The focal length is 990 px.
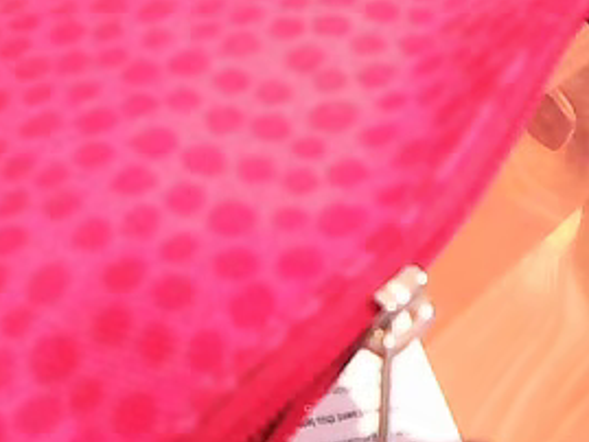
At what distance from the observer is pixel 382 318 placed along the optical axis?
0.390 feet

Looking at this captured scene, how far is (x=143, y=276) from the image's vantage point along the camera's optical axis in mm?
117

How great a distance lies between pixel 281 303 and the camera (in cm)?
11.3

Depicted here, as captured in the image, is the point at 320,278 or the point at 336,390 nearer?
the point at 320,278

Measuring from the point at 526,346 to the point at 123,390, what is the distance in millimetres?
257

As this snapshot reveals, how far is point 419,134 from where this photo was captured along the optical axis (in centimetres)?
13.1

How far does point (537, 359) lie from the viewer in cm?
34.4

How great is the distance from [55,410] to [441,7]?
0.270 ft

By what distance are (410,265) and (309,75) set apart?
39 mm

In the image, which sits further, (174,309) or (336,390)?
(336,390)

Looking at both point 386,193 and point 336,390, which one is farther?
point 336,390

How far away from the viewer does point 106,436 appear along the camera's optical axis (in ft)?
0.359

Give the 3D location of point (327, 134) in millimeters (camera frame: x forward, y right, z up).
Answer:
(128, 4, 11)

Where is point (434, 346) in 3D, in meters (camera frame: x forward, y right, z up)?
(0.326, 0.047, -0.042)

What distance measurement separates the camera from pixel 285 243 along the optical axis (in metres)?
0.117

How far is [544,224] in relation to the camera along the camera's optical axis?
390 mm

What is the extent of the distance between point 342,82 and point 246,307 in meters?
0.045

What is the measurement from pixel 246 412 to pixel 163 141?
1.57 inches

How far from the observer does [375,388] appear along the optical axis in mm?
302

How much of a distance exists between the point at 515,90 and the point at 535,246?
0.256 m

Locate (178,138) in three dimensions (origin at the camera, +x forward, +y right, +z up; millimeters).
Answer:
(131, -15, 11)
